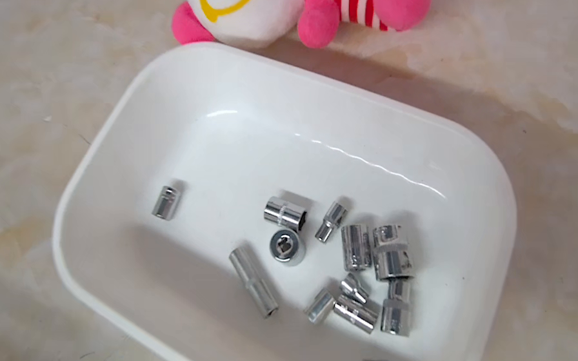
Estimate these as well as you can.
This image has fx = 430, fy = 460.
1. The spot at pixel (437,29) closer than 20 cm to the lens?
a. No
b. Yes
a
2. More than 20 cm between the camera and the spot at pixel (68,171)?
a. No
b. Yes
b
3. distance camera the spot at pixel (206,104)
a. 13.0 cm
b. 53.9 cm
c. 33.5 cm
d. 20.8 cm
c
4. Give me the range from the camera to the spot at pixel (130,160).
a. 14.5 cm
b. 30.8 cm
b
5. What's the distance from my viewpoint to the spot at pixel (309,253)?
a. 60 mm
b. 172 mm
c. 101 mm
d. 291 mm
d
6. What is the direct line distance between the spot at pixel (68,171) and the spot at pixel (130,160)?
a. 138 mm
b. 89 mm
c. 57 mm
b
